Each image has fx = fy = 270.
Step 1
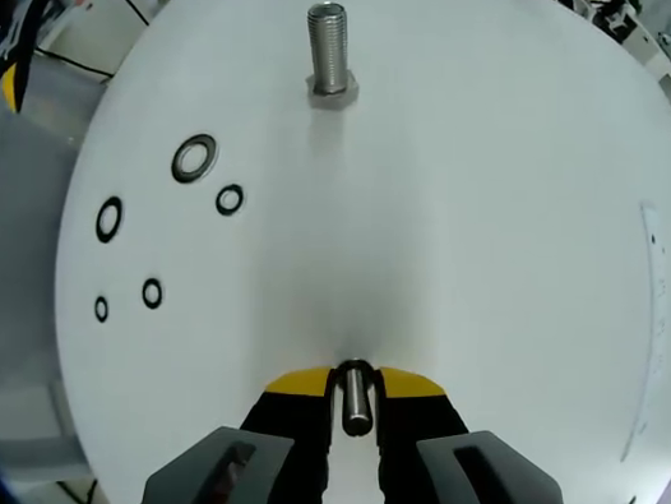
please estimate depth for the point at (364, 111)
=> ~15.1 cm.
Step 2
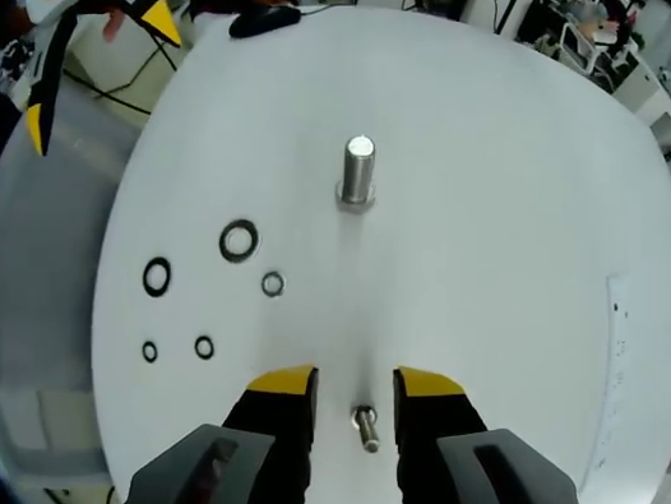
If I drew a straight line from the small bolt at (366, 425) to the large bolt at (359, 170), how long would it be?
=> ~15.9 cm.
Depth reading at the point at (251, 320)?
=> ~19.0 cm.
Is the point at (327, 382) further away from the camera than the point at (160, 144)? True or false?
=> False.
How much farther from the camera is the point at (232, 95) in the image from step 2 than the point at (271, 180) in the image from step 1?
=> 10.7 cm.
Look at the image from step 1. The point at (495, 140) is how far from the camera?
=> ~14.6 cm.
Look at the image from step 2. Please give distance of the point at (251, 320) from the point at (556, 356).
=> ~27.4 cm.
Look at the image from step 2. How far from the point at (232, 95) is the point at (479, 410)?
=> ~39.1 cm.
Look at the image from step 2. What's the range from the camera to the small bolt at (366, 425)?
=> ~14.0 cm.
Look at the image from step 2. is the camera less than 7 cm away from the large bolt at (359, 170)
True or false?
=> False.
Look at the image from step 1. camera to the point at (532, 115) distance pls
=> ~15.0 cm.
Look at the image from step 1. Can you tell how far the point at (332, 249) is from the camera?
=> ~13.7 cm.
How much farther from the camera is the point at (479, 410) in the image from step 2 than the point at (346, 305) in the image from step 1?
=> 3.7 cm.
